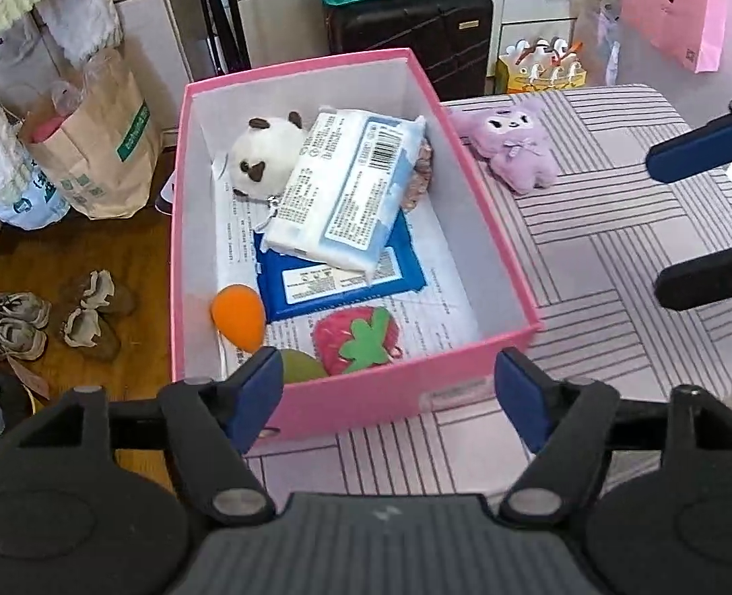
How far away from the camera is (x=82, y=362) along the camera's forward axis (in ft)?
3.606

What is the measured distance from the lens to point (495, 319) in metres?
0.335

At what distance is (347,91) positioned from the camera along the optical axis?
0.428 m

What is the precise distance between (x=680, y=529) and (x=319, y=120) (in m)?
0.416

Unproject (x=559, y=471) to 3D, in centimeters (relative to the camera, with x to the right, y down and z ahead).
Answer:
(2.9, 2.7, 7.0)

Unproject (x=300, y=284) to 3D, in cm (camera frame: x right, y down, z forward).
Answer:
(-5.1, -1.0, 39.3)

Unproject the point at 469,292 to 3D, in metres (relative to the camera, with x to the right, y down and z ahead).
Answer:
(0.080, -0.003, 0.386)

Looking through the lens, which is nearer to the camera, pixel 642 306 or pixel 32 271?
pixel 642 306

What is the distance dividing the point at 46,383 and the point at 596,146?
1247 mm

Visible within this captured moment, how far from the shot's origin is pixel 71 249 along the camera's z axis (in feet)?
4.173

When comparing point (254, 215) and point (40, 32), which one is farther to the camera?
point (40, 32)

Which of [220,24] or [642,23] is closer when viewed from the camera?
[642,23]

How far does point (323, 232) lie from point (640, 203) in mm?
313

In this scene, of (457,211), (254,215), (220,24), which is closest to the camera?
(457,211)

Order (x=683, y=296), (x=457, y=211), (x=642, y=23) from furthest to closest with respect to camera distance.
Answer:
(x=642, y=23)
(x=457, y=211)
(x=683, y=296)

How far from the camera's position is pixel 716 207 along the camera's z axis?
1.430 ft

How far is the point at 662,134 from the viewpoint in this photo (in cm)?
49.5

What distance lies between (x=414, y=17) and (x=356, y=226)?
2.375 feet

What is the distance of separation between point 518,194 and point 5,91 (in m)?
1.415

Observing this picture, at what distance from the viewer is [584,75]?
4.064 ft

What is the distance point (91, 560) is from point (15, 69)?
1496mm

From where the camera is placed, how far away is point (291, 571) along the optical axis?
49 millimetres

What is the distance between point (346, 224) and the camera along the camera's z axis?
38.7 cm
